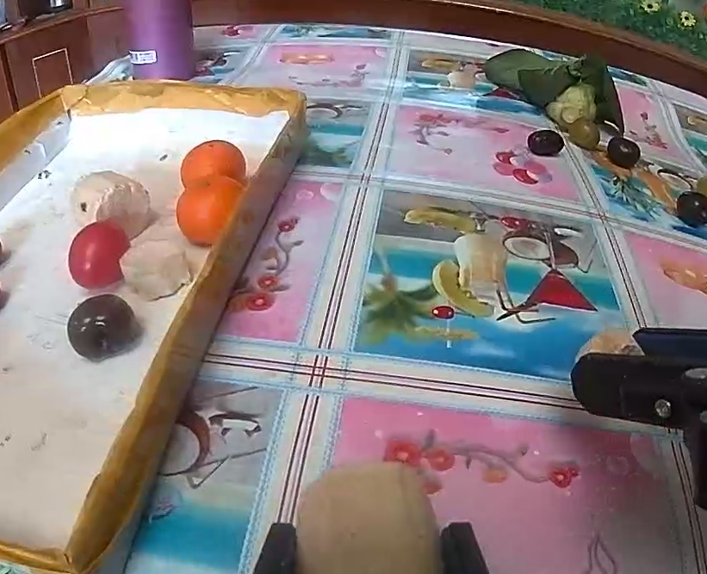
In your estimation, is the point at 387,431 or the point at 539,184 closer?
the point at 387,431

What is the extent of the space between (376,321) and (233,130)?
18.9 cm

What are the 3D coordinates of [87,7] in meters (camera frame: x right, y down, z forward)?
(-0.712, -0.812, 1.181)

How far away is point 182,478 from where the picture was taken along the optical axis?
6.17 inches

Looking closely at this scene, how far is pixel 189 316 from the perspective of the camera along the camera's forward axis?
169mm

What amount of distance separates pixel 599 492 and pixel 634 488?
0.015 meters

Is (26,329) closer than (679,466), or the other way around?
(679,466)

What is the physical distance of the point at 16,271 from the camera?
23.7 cm

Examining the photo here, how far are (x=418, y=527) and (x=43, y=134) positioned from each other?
1.149 ft

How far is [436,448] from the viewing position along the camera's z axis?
0.170 m

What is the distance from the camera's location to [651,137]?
44.4 cm

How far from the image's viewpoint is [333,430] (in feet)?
0.572

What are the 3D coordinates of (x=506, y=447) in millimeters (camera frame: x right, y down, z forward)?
(53, 54, 171)

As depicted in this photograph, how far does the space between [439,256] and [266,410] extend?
0.119 metres

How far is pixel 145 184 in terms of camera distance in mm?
299

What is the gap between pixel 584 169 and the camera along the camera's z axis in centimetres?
35.3

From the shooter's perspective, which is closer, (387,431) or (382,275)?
(387,431)

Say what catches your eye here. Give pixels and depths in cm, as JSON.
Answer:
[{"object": "yellow-rimmed tray", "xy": [152, 412], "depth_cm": 14.4}, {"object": "dark plum", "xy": [102, 326], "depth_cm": 18.5}, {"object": "red tomato", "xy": [98, 255], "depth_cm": 21.3}]
